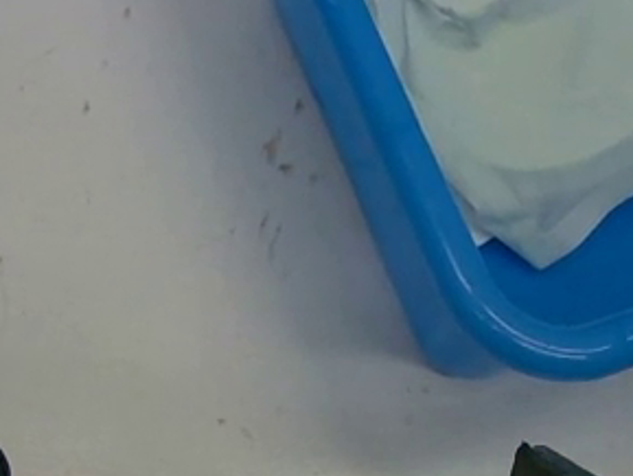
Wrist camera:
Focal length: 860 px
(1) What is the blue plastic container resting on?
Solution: The blue container is resting on a pale surface with small dark marks.
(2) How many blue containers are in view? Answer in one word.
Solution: One
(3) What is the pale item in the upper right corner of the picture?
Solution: It is a piece of whitish fabric.
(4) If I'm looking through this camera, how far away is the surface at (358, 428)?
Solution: I'd estimate 38 cm.
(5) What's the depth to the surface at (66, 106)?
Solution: That's 43 cm.
